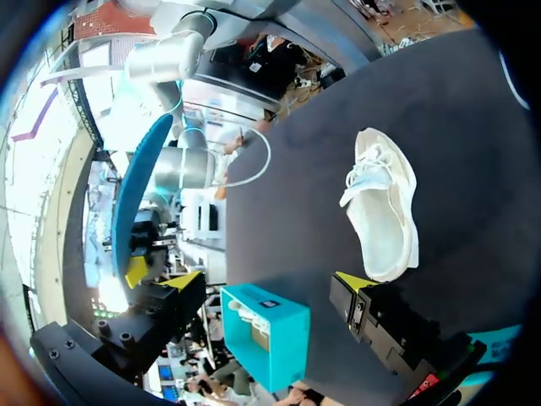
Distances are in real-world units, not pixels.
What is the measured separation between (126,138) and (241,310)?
5.244 ft

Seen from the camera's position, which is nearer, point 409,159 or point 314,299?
point 409,159

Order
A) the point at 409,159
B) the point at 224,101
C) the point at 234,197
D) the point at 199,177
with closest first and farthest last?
the point at 409,159, the point at 199,177, the point at 234,197, the point at 224,101

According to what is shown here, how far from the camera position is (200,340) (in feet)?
5.433

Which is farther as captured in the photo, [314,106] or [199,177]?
[314,106]

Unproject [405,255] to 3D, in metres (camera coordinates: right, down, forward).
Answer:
(0.199, 0.071, 0.198)

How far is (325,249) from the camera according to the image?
431 mm

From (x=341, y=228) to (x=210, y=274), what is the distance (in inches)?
93.15

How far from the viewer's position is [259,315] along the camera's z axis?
40.9 cm

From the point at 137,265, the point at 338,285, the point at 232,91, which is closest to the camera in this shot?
the point at 338,285

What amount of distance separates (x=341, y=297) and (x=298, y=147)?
521 millimetres

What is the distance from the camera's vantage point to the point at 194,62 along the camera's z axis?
0.921ft

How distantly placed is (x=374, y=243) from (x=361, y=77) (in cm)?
42.4

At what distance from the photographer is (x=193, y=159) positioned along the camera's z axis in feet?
1.246

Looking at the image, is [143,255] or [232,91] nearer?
[143,255]

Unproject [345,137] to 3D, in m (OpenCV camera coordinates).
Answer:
(0.193, -0.175, 0.398)

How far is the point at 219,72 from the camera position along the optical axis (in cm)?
139.8

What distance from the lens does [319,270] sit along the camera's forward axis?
43.4 cm

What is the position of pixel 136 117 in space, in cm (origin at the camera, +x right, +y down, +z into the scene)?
(-115.0, -77.4, 109.3)

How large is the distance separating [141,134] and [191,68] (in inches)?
52.43

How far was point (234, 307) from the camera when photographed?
58.7 centimetres

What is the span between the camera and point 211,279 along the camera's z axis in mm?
2321

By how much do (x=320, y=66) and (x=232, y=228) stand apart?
1825 millimetres
